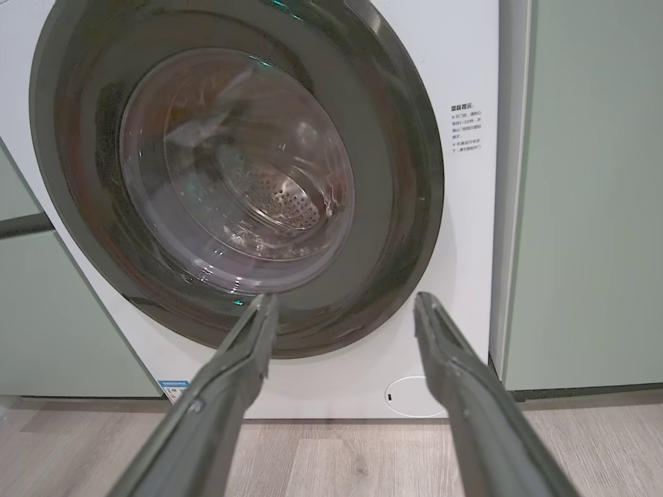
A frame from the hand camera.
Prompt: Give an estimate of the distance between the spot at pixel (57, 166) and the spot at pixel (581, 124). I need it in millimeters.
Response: approx. 608 millimeters

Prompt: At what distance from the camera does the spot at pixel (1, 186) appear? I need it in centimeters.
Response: approx. 50.5 centimeters

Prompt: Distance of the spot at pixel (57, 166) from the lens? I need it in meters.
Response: approx. 0.427 meters

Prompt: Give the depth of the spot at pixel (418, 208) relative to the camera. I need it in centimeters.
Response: approx. 36.8 centimeters

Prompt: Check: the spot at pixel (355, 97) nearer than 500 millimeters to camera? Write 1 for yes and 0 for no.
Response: 1

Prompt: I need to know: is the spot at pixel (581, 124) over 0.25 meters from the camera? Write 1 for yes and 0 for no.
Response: 1

